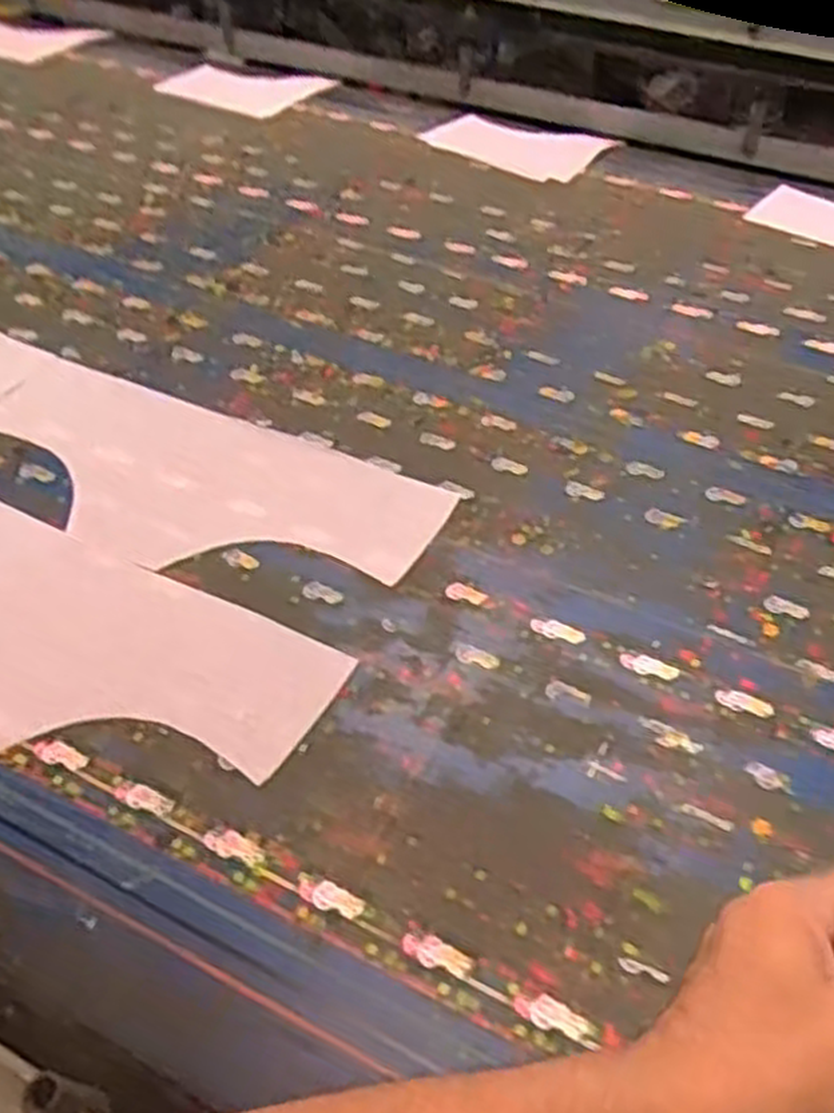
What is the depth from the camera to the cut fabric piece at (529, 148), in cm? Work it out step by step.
Edge pixels: (418, 134), (591, 164)
Real size across the view ≈ 25.0 cm
Size in the image = sqrt((591 - 418)^2 + (164 - 134)^2) = 176 px
Focal length ≈ 900 px
Distance from the camera = focal length * real size / size in the image = 900 * 25.0 / 176 = 127.8 cm
